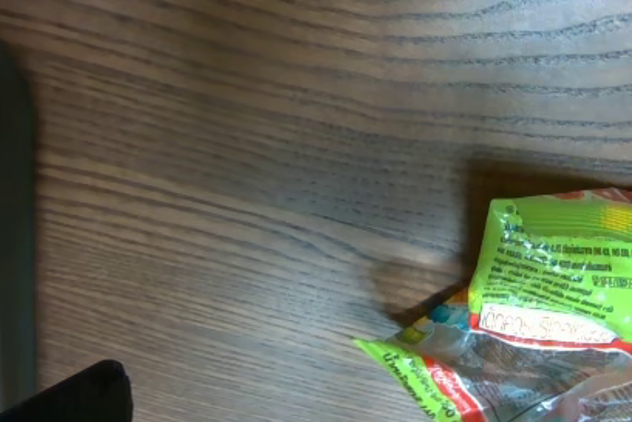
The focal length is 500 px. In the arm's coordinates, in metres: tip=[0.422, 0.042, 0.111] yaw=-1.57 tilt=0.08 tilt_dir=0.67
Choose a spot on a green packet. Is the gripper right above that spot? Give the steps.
Green packet: pixel (612, 294)
Spot straight below the gripper: (400, 183)
Error right in the picture ≈ 0.071 m
Error up in the picture ≈ -0.017 m
Picture right, in the arm's axes = (cos(yaw), sin(yaw)) = (cos(-1.57), sin(-1.57)) = (0.001, -1.000)
Picture up, in the arm's axes = (-sin(yaw), cos(yaw)) = (1.000, 0.001)
Move = error right × picture right + error up × picture up = 0.071 × (0.001, -1.000) + (-0.017) × (1.000, 0.001) = (-0.017, -0.071) m
New position = tip + move = (0.422, 0.042) + (-0.017, -0.071) = (0.405, -0.029) m
Distance to move = √((-0.017)² + (-0.071)²) = 0.073 m
Lined up (within 0.02 m)? 0.073 ≥ 0.02, so no
